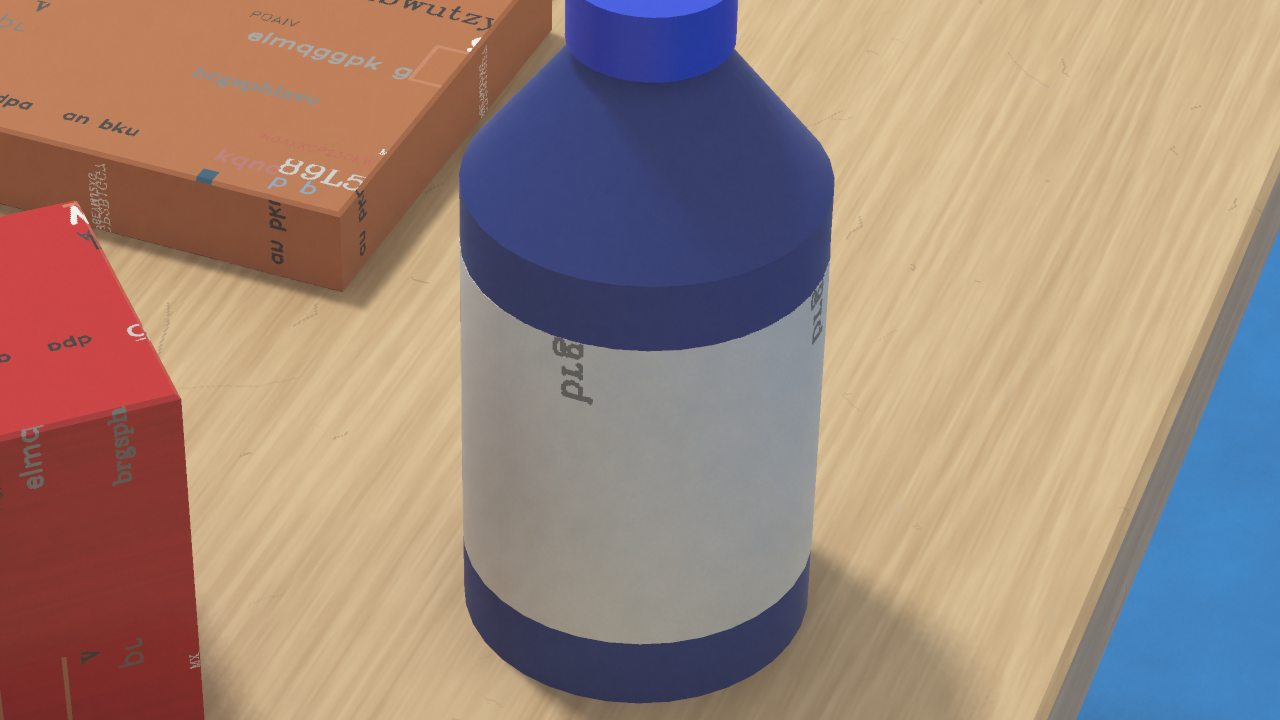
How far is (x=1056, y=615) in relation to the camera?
2.279 feet

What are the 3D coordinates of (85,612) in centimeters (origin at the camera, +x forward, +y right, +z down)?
(63.8, -9.9, 4.5)

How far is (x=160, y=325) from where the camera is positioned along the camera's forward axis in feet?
2.505

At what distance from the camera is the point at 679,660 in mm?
667

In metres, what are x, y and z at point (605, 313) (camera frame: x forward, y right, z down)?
(0.618, -0.006, -0.008)

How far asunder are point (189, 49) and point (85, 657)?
0.209 m

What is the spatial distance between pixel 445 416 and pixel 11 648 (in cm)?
13.3

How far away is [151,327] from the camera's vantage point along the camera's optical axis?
76.3 centimetres

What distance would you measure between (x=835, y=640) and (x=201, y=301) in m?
0.170

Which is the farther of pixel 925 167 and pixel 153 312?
pixel 925 167

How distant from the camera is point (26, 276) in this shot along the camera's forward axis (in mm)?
645

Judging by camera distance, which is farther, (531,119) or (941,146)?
(941,146)

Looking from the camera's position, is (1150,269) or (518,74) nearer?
(1150,269)

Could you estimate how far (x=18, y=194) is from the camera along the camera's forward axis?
2.603 feet

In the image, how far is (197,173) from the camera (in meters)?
0.772

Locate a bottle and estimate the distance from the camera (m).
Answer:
(642, 359), 0.623 m

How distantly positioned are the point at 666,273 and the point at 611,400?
1.12 inches

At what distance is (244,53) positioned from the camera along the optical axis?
81.1 centimetres
